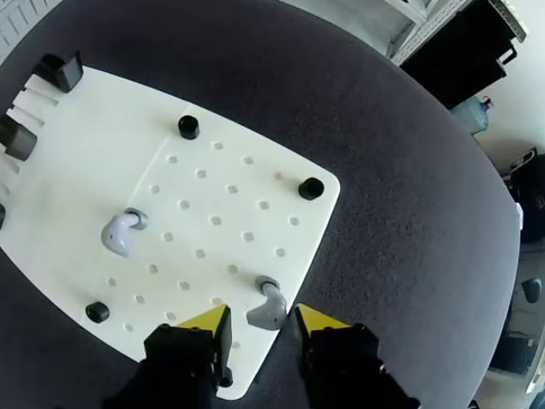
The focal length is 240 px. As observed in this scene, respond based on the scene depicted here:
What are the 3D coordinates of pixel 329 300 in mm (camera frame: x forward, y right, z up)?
(141, 37, -61)

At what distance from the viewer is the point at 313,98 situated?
0.550 feet

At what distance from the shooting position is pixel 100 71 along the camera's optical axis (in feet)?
0.425

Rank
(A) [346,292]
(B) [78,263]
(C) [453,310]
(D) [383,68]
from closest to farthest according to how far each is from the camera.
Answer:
1. (B) [78,263]
2. (A) [346,292]
3. (C) [453,310]
4. (D) [383,68]

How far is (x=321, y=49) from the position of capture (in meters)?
0.183

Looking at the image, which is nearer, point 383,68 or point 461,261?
point 461,261

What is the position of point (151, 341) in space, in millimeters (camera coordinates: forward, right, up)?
(64, -42, -46)

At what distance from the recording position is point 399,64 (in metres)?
0.956

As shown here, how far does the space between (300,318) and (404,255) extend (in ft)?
0.367

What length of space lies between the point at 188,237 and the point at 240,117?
8.4 cm

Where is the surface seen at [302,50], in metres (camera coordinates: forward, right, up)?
(0.177, 0.026, 0.137)

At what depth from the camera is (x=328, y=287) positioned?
14.2 centimetres

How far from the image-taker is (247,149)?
0.142m

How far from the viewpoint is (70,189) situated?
11.2cm

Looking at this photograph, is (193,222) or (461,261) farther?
(461,261)

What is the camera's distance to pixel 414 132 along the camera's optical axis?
18.9cm

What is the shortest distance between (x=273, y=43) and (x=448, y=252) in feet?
0.801

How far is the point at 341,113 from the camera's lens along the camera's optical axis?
171 mm

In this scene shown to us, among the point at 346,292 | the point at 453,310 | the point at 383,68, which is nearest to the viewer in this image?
the point at 346,292

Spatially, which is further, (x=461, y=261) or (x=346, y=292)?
(x=461, y=261)

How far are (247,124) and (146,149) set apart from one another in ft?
0.217

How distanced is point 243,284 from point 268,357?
5.2cm

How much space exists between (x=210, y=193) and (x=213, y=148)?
0.028 meters
